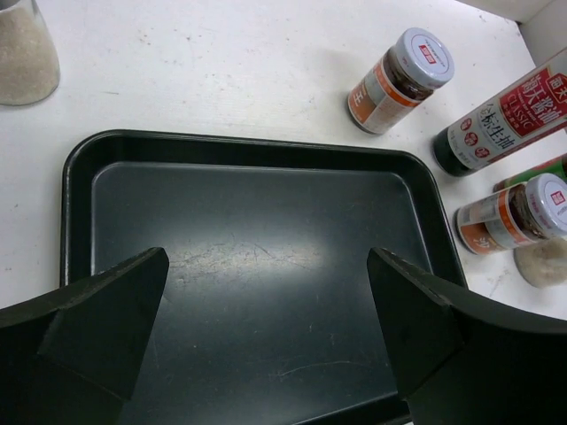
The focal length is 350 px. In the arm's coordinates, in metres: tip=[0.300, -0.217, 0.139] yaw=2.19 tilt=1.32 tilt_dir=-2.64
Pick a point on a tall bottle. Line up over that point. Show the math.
Tall bottle: pixel (528, 111)
Spot straight below the gripper: (200, 302)
Gap right in the picture ≈ 0.268 m
Gap up in the picture ≈ 0.178 m
Picture right, in the arm's axes = (cos(yaw), sin(yaw)) = (cos(2.19), sin(2.19)) = (-0.580, 0.814)
Picture up, in the arm's axes = (-sin(yaw), cos(yaw)) = (-0.814, -0.580)
Move = gap right · picture right + gap up · picture up = 0.268 · (-0.580, 0.814) + 0.178 · (-0.814, -0.580) = (-0.300, 0.115) m
New position = tip + move = (0.300, -0.217) + (-0.300, 0.115) = (0.000, -0.102) m
Length of the move = √((-0.300)² + 0.115²) = 0.321 m
Lined up to begin with (within 0.02 m)? 0.321 ≥ 0.02, so no
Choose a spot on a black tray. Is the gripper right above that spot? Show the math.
Black tray: pixel (267, 338)
Spot straight below the gripper: (200, 302)
Gap right in the picture ≈ 0.054 m
Gap up in the picture ≈ -0.025 m
Picture right, in the arm's axes = (cos(yaw), sin(yaw)) = (cos(2.19), sin(2.19)) = (-0.580, 0.814)
Picture up, in the arm's axes = (-sin(yaw), cos(yaw)) = (-0.814, -0.580)
Move = gap right · picture right + gap up · picture up = 0.054 · (-0.580, 0.814) + (-0.025) · (-0.814, -0.580) = (-0.011, 0.058) m
New position = tip + move = (0.300, -0.217) + (-0.011, 0.058) = (0.289, -0.159) m
Length of the move = √((-0.011)² + 0.058²) = 0.059 m
Lined up (within 0.02 m)? 0.059 ≥ 0.02, so no
